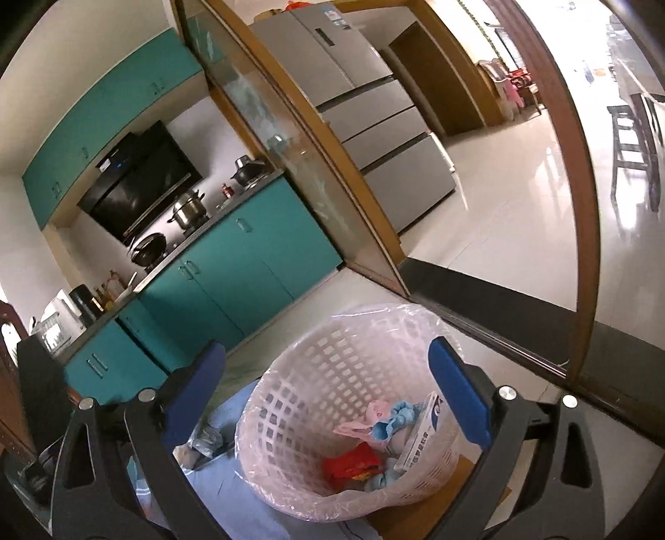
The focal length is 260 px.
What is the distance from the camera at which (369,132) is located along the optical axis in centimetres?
143.5

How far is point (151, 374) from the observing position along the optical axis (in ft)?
3.372

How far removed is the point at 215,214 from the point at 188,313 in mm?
660

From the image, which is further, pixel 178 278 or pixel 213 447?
pixel 178 278

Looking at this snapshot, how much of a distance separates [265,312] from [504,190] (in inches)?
70.29

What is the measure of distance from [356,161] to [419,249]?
0.646 meters

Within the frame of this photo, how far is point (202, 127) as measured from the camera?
5.480 ft

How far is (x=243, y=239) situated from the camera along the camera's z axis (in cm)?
150.8

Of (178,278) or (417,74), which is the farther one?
(417,74)

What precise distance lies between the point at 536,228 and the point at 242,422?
4.294 feet

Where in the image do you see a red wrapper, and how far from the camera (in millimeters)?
(353, 461), 268 millimeters

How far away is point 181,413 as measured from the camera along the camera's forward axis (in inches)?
2.67

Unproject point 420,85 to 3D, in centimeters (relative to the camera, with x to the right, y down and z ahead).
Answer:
(149.5, -300.8, 319.7)

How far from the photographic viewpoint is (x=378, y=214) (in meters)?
1.223

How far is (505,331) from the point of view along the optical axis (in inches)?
25.24

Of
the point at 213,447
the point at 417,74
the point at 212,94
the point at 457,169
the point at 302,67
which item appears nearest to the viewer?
the point at 213,447

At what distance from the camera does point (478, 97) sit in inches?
101.13

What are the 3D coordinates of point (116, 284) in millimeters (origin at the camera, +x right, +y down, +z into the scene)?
(-1695, 122, 1523)

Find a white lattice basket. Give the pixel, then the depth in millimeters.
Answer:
[333, 399], 381 millimeters
